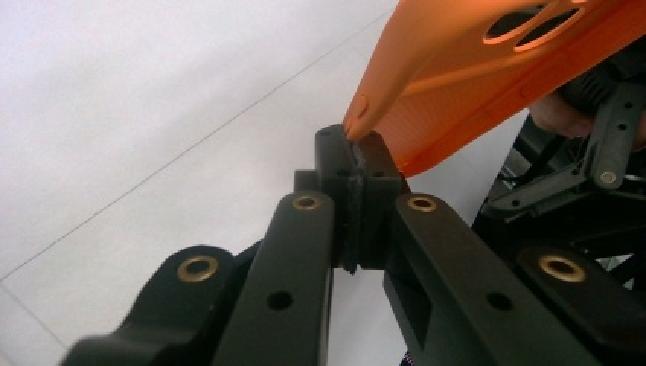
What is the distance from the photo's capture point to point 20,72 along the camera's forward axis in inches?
7.71

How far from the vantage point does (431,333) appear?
0.204 ft

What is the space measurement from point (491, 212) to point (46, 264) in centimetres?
22.1

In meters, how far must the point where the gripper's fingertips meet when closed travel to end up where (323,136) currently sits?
0.017

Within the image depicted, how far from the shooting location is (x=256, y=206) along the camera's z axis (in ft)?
0.731

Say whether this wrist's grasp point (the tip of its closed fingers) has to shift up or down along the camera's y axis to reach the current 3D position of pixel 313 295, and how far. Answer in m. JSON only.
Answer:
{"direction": "down", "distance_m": 0.023}

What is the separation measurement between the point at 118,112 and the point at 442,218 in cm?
21.4

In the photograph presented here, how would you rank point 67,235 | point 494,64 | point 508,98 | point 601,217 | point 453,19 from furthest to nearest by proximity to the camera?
point 601,217 > point 67,235 > point 508,98 > point 494,64 > point 453,19

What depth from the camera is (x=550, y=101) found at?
0.186 m

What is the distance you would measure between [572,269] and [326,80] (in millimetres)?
257

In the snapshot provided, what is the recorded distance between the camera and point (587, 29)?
0.115 m

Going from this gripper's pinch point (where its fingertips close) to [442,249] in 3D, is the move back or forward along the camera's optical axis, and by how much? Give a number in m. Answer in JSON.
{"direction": "back", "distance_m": 0.044}

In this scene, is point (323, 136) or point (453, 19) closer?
point (453, 19)

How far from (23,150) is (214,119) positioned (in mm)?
106

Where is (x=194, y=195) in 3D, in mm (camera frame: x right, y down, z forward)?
(-82, 8, 209)

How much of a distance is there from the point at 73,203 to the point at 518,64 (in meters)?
0.227

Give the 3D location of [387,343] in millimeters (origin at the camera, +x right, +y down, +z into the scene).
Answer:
(44, 109, 224)

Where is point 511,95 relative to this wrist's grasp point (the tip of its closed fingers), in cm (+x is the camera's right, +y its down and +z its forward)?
(7.9, -3.5, 3.9)

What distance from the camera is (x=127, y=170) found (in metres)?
0.199

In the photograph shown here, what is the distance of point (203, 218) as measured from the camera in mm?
206

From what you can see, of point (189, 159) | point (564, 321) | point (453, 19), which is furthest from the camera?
point (189, 159)

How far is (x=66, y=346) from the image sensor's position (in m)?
0.159

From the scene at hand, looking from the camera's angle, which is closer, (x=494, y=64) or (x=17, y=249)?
(x=494, y=64)

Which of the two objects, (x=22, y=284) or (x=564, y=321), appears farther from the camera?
(x=22, y=284)

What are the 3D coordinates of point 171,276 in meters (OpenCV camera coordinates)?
(-0.028, 0.017, 0.061)

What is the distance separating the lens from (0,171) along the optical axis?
174 millimetres
